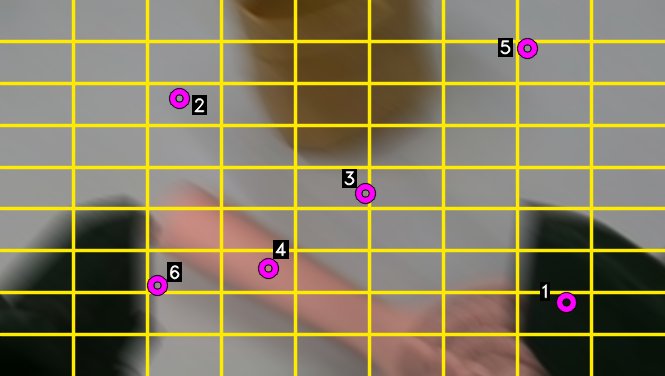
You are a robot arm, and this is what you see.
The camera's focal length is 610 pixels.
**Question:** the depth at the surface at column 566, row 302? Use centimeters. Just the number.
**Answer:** 8.4

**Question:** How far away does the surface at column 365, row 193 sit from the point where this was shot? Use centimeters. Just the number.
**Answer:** 26.9

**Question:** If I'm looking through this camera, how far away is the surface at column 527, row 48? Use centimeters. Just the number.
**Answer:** 30.9

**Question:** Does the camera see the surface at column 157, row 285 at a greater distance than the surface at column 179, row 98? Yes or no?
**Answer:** No

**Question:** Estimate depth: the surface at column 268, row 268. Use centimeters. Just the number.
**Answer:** 22.2

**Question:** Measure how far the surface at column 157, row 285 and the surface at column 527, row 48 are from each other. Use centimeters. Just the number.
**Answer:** 21.0

